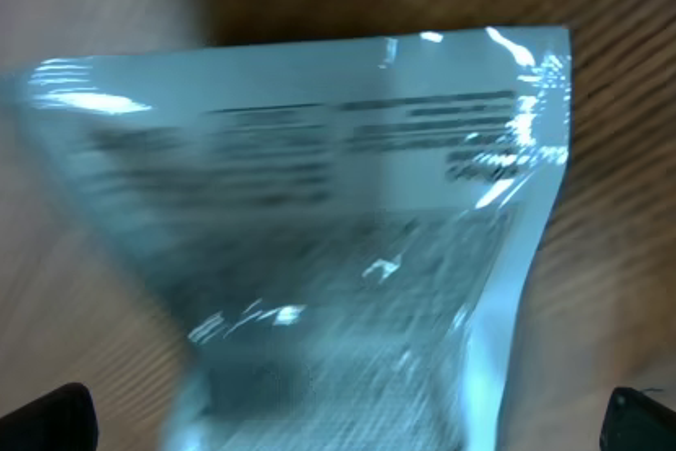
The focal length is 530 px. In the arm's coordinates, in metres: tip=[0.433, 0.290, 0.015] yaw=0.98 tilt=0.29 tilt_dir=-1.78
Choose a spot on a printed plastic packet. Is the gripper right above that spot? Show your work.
Printed plastic packet: pixel (311, 183)
Where the gripper would land: (356, 383)
Offset right in the image ≈ -0.010 m
Offset up in the image ≈ 0.039 m
Image right, in the arm's axes = (cos(yaw), sin(yaw)) = (cos(0.98), sin(0.98)) = (0.557, 0.830)
Image up, in the arm's axes = (-sin(yaw), cos(yaw)) = (-0.830, 0.557)
Move = offset right * image right + offset up * image up = -0.010 * (0.557, 0.830) + 0.039 * (-0.830, 0.557) = (-0.038, 0.013) m
Target = tip + move = (0.433, 0.290) + (-0.038, 0.013) = (0.395, 0.303) m
Length of the move = sqrt((-0.038)^2 + 0.013^2) = 0.040 m
Lined up (within 0.02 m)? 0.040 >= 0.02, so no
